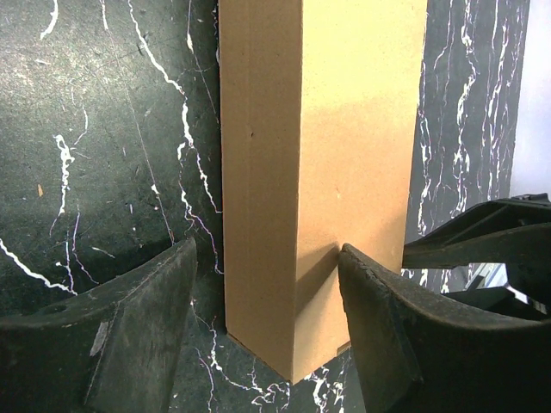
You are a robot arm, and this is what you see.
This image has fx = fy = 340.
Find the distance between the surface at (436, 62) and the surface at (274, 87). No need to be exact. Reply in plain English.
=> The distance is about 0.24m.
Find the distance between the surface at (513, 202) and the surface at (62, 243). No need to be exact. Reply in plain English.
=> The distance is about 0.24m.
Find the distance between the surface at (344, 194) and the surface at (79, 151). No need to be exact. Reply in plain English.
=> The distance is about 0.10m.
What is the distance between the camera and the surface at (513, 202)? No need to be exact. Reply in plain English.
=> Its depth is about 0.21m.
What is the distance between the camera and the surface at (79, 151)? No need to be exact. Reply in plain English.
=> It's 0.12m away.
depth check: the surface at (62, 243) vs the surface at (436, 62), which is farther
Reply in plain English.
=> The farther one is the surface at (436, 62).
